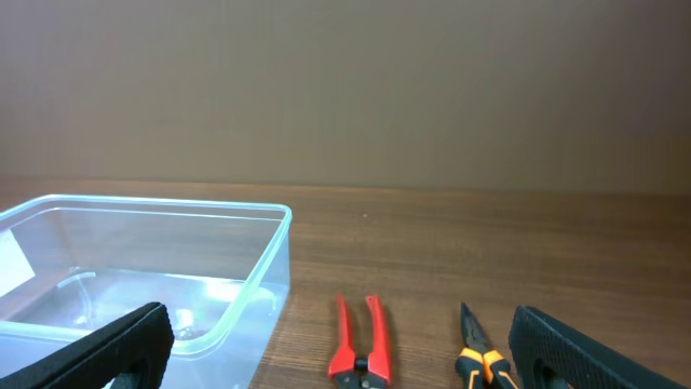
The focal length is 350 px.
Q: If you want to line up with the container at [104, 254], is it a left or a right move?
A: Left.
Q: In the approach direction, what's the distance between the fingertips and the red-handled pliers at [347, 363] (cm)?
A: That'd be 13.1 cm.
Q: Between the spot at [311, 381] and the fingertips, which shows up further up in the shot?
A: The fingertips are further up in the shot.
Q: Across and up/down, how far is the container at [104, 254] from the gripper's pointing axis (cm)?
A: It's 29.2 cm left and 17.2 cm down in the gripper's frame.
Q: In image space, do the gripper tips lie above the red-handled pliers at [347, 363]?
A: Yes.
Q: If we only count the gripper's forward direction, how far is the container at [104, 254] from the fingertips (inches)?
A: About 11.0 in.
